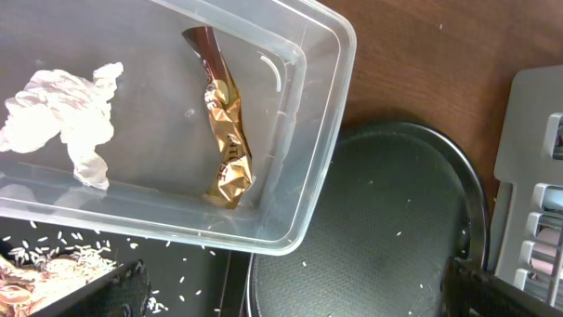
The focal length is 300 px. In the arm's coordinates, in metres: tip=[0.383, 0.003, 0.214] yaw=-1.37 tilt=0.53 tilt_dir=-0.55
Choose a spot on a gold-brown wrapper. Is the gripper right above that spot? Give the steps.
Gold-brown wrapper: at (232, 182)
Spot straight below the gripper: (217, 188)
Offset right in the picture ≈ 0.013 m
Offset up in the picture ≈ 0.005 m
Picture right, in the arm's axes = (cos(yaw), sin(yaw)) = (cos(-1.37), sin(-1.37)) = (0.199, -0.980)
Picture up, in the arm's axes = (-sin(yaw), cos(yaw)) = (0.980, 0.199)
Move = offset right × picture right + offset up × picture up = 0.013 × (0.199, -0.980) + 0.005 × (0.980, 0.199) = (0.007, -0.012) m
Goal = tip + move = (0.383, 0.003) + (0.007, -0.012) = (0.390, -0.009) m
Length of the move = √(0.007² + (-0.012)²) = 0.014 m
Lined up (within 0.02 m)? 0.014 < 0.02, so yes
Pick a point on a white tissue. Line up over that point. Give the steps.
White tissue: at (60, 105)
Spot straight below the gripper: (217, 188)
Offset right in the picture ≈ -0.110 m
Offset up in the picture ≈ 0.066 m
Picture right, in the arm's axes = (cos(yaw), sin(yaw)) = (cos(-1.37), sin(-1.37)) = (0.199, -0.980)
Picture up, in the arm's axes = (-sin(yaw), cos(yaw)) = (0.980, 0.199)
Move = offset right × picture right + offset up × picture up = -0.110 × (0.199, -0.980) + 0.066 × (0.980, 0.199) = (0.043, 0.121) m
Goal = tip + move = (0.383, 0.003) + (0.043, 0.121) = (0.426, 0.124) m
Length of the move = √(0.043² + 0.121²) = 0.128 m
Lined up already (within 0.02 m)? 0.128 ≥ 0.02, so no
